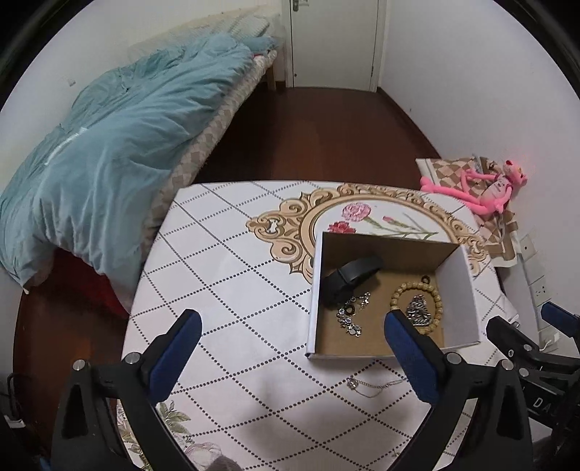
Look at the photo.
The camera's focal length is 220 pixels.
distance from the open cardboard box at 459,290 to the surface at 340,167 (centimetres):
98
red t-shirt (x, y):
can't see any red t-shirt
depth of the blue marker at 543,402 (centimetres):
not found
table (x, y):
232,275
